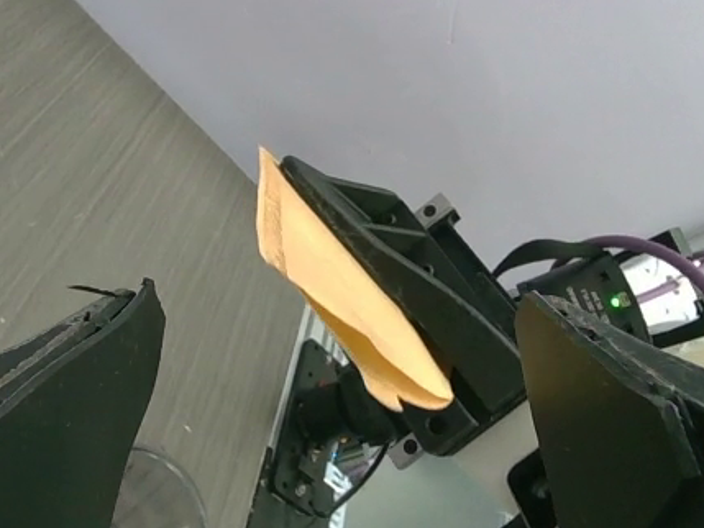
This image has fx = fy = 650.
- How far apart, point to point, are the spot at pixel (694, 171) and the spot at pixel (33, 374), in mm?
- My estimate is 878 mm.
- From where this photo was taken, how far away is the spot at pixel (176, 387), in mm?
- Roughly 621 mm from the viewpoint.
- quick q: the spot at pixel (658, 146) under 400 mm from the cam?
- No.
